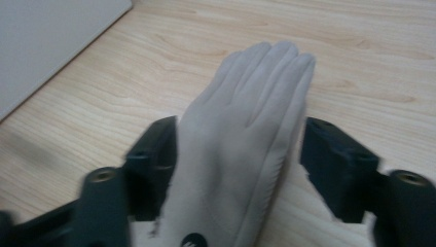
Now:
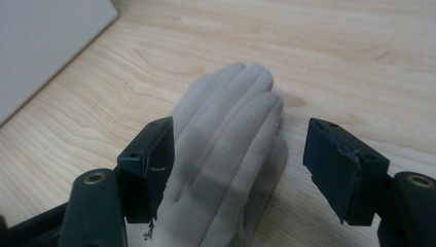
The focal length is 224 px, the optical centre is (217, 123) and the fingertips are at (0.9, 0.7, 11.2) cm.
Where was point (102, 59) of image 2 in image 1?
[124, 42]
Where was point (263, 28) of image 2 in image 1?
[270, 22]
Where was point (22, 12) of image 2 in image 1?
out of view
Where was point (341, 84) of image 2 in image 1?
[336, 62]
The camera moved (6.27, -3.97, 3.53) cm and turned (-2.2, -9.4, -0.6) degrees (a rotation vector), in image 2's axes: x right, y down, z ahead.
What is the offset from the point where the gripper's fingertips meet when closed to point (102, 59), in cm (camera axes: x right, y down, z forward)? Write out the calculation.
Same point in image 1: (124, 42)
Lens distortion: small
Corrected for the turn = (124, 42) rotated by (2.2, 9.4, 0.6) degrees = (165, 36)
Parallax in x = 165 − 102 = 63 px
Pixels from centre = 165 − 217 = -52 px
Depth = (focal length × move right − pixels from centre × move ahead) / parallax = (224 × 6.27 − (-52) × 3.53) / 63 = (1404.48 − (-183.56)) / 63 = 1588.04 / 63 = 25.2 cm
Right of the camera = (x − centre x) × depth / focal length = (102 − 217) × 25.2 / 224 = -12.9 cm
Down from the camera = (y − centre y) × depth / focal length = (59 − 123) × 25.2 / 224 = -7.2 cm
From the fingertips = (right, down, depth) − fingertips = (-12.9, -7.2, 25.2) − (0.9, 0.7, 11.2) = (-13.8, -7.9, 14.0) cm
Between the fingers? no
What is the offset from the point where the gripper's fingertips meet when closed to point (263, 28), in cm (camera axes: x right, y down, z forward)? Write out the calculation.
Same point in image 1: (270, 22)
Lens distortion: small
Corrected for the turn = (270, 22) rotated by (2.2, 9.4, 0.6) degrees = (313, 6)
Parallax in x = 313 − 263 = 50 px
Pixels from centre = 313 − 217 = 96 px
Depth = (focal length × move right − pixels from centre × move ahead) / parallax = (224 × 6.27 − 96 × 3.53) / 50 = (1404.48 − 338.88) / 50 = 1065.6 / 50 = 21.3 cm
Right of the camera = (x − centre x) × depth / focal length = (263 − 217) × 21.3 / 224 = 4.4 cm
Down from the camera = (y − centre y) × depth / focal length = (28 − 123) × 21.3 / 224 = -9.0 cm
From the fingertips = (right, down, depth) − fingertips = (4.4, -9.0, 21.3) − (0.9, 0.7, 11.2) = (3.5, -9.7, 10.1) cm
Between the fingers? no
